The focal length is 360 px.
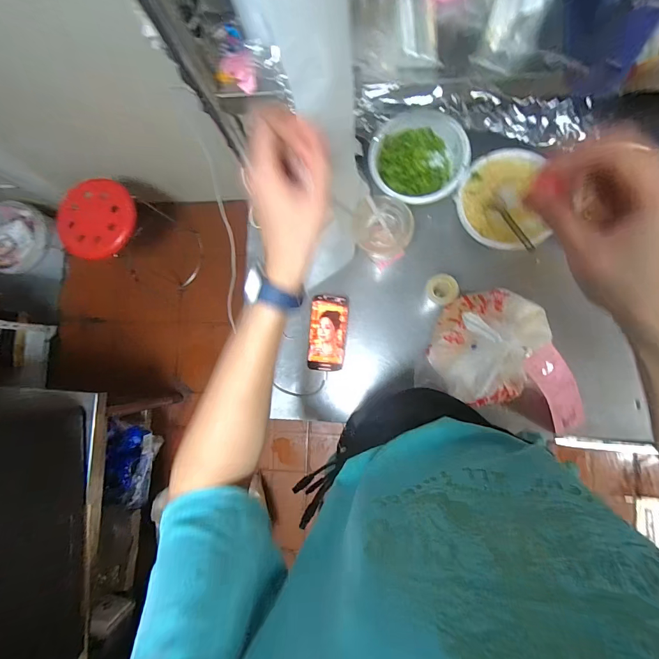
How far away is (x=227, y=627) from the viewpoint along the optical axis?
24.0 cm

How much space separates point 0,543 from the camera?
73.9 centimetres

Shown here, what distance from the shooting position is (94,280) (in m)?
1.67

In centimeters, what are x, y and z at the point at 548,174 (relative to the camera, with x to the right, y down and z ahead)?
(14.5, -10.3, 23.9)

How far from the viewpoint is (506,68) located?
1.452ft

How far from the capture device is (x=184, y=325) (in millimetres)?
1619

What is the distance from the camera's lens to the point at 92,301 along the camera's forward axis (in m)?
1.67

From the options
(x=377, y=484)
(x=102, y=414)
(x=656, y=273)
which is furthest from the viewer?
(x=102, y=414)

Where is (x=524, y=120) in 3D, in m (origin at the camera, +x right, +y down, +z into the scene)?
(0.248, -0.266, 0.461)

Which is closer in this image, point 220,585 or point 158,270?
point 220,585

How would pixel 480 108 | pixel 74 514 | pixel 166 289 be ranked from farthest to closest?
pixel 166 289
pixel 74 514
pixel 480 108

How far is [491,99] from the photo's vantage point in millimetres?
464

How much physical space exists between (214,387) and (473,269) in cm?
55.0

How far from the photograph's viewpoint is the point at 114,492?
1.19 metres

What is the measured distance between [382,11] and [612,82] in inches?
10.97

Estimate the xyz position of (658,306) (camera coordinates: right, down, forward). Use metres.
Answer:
(0.219, -0.016, 0.242)

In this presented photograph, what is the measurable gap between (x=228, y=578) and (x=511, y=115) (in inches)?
23.00

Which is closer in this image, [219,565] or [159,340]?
[219,565]

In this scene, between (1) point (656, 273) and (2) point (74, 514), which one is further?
(2) point (74, 514)

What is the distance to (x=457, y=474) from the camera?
0.36 m

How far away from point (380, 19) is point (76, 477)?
1165 millimetres

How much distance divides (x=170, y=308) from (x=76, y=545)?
948 millimetres

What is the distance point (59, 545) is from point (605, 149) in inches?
47.99
